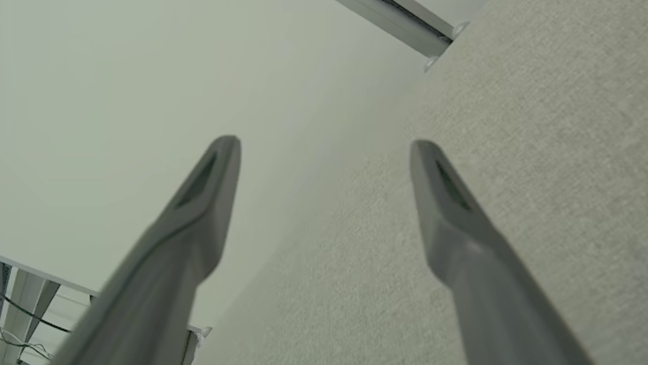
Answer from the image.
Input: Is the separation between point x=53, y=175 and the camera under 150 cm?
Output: Yes.
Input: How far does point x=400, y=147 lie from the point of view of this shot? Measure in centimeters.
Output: About 37.6 cm.
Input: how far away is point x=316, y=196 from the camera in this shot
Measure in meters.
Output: About 0.908 m from the camera.
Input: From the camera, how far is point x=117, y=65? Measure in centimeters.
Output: Roughly 73.4 cm.
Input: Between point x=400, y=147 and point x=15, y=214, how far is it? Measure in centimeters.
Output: It comes to 99.2 cm.
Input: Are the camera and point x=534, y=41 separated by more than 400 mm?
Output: No.
